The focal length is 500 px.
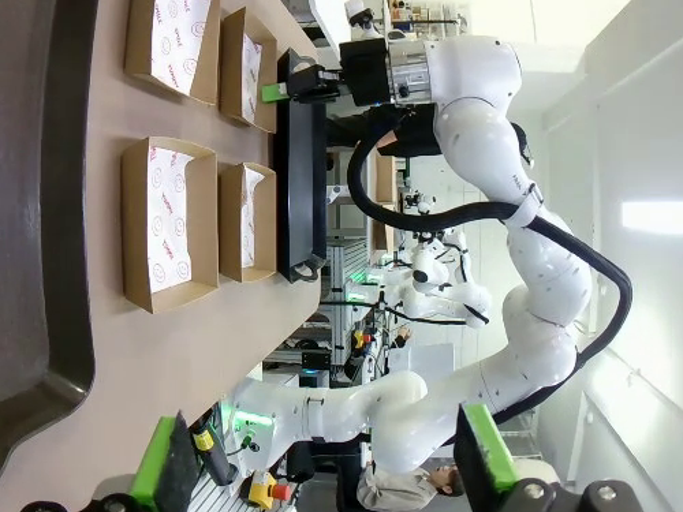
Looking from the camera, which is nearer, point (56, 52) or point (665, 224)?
point (56, 52)

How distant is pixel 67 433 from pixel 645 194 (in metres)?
3.67

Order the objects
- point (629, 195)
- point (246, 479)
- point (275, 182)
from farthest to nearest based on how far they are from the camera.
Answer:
point (629, 195) > point (246, 479) > point (275, 182)

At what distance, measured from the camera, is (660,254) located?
284.2 centimetres

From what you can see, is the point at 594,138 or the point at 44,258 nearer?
the point at 44,258

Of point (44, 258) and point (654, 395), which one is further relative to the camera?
point (654, 395)

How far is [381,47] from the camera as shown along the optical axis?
603mm

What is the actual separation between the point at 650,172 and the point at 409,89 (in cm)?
313.2

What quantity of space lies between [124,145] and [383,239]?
8.559ft

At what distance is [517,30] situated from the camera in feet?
13.38

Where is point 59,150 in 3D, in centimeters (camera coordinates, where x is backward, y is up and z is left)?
(-28.7, 7.0, 18.6)

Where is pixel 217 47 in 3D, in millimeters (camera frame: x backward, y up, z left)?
(-509, 234, 138)

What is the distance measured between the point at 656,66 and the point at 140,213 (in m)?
3.54

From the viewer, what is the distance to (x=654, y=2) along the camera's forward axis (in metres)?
2.61

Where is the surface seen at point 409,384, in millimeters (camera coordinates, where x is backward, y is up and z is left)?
(-1003, -267, -141)

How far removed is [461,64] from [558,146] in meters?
4.29

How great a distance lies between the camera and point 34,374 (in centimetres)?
27.6

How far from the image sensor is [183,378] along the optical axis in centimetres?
50.1

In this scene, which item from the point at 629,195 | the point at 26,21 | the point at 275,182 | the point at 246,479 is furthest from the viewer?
the point at 629,195

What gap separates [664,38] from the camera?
2573mm

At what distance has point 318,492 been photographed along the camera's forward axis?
3918 millimetres

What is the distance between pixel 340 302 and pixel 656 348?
7.045 feet

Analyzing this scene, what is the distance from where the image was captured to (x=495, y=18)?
4.10 m
